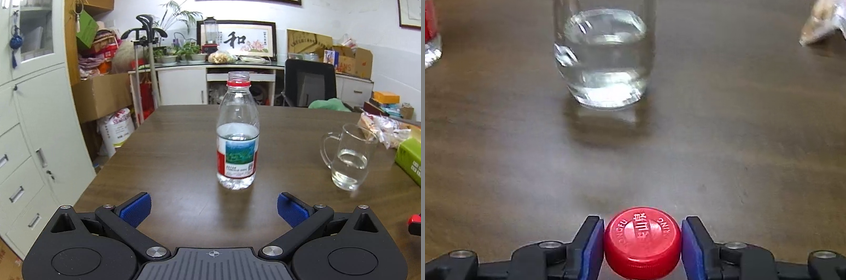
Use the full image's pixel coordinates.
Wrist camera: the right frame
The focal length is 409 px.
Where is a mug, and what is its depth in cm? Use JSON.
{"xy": [605, 29], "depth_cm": 23.6}
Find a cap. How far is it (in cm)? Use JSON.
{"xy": [642, 243], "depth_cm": 12.2}
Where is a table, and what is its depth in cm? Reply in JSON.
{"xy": [440, 149], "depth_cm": 23.5}
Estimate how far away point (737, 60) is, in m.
0.331
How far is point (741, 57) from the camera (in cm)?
33.6
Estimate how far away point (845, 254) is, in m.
0.175
